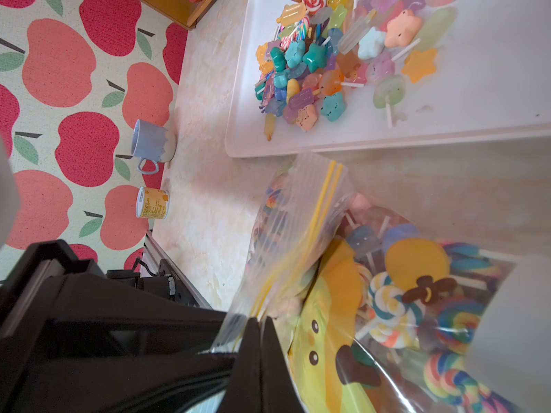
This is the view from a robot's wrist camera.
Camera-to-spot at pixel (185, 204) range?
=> 489 mm
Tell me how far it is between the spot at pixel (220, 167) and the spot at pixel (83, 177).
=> 462 mm
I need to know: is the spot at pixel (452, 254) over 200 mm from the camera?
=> no
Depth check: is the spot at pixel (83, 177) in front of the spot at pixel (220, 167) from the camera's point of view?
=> no
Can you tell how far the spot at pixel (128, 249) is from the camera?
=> 684 mm
